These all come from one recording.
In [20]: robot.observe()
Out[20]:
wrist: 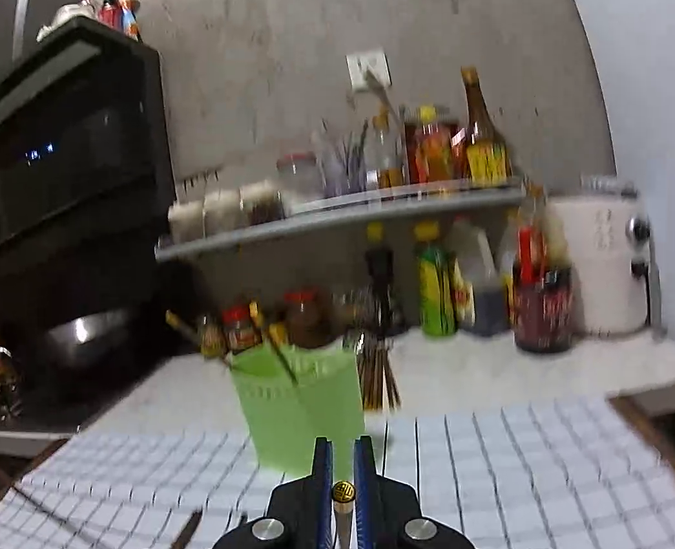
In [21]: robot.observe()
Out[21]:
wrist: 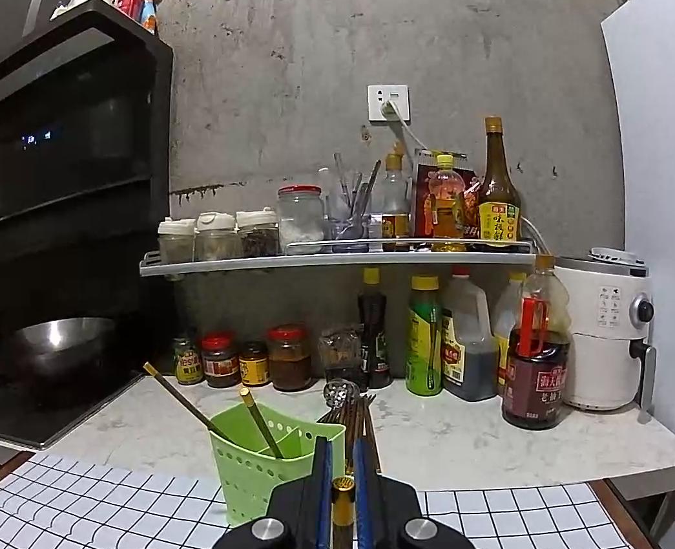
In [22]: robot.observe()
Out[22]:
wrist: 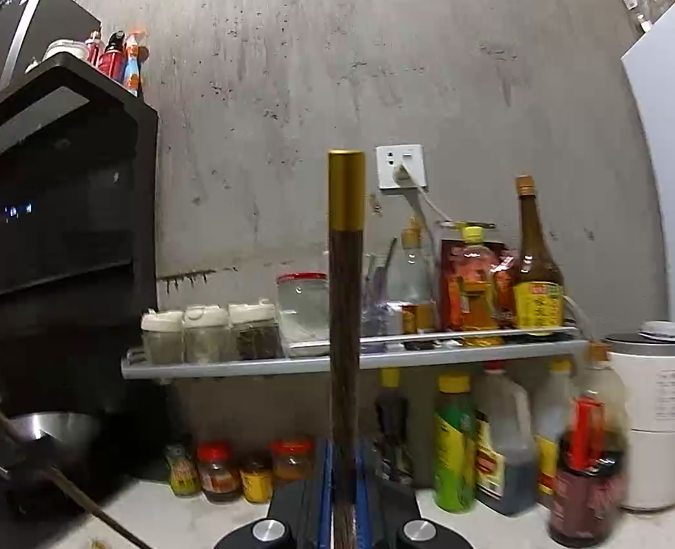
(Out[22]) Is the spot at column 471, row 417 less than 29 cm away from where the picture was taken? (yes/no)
no
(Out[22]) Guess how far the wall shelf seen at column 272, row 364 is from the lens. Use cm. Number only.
60.1
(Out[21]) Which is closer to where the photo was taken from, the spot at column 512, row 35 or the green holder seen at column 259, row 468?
green holder seen at column 259, row 468
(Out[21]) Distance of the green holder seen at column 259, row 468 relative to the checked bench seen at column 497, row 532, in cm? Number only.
28.3
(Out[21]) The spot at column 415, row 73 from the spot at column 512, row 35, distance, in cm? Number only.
27.2
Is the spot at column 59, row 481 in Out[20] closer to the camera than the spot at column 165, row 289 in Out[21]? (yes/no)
yes
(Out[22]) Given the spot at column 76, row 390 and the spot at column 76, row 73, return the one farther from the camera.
spot at column 76, row 390
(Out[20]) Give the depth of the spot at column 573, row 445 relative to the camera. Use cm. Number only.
37.2
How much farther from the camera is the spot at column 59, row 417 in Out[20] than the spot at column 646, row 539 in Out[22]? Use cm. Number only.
32.3
